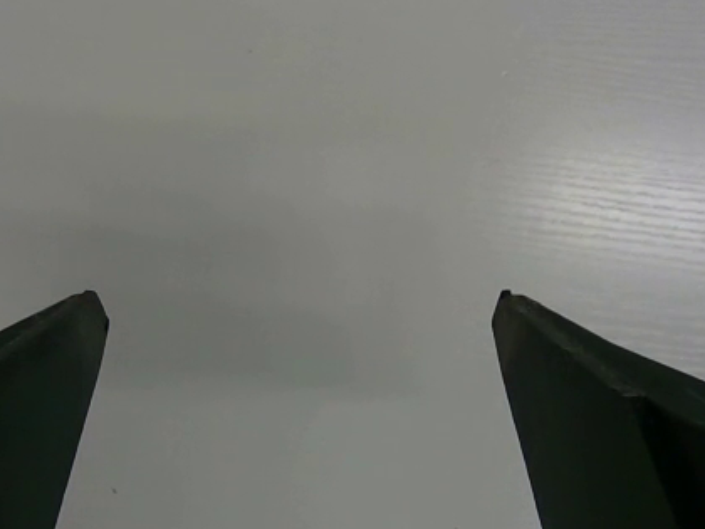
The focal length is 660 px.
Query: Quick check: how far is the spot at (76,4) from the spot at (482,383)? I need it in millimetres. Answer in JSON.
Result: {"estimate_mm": 268}
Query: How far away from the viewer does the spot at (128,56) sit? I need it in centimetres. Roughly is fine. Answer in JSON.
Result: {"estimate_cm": 31}
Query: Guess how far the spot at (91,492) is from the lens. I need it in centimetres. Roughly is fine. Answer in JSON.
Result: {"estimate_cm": 34}
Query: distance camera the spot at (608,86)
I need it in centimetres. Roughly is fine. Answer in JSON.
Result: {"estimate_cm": 29}
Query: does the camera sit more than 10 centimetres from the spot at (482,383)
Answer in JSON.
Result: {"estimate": true}
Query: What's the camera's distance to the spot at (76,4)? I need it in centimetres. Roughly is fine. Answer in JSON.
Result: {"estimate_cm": 31}
